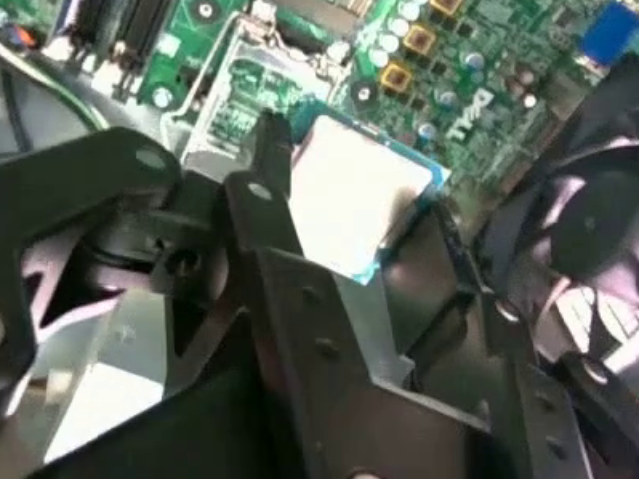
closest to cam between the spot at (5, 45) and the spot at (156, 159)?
The spot at (156, 159) is closest.
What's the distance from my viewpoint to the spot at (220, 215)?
I'd estimate 10.5 cm.
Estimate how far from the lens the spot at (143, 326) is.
I'd estimate 18.8 cm.
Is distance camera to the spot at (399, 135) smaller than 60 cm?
yep
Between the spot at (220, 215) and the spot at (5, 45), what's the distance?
About 20.1 cm apart.
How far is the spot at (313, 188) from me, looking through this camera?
14.8 cm.
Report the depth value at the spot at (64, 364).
27.0 cm from the camera.
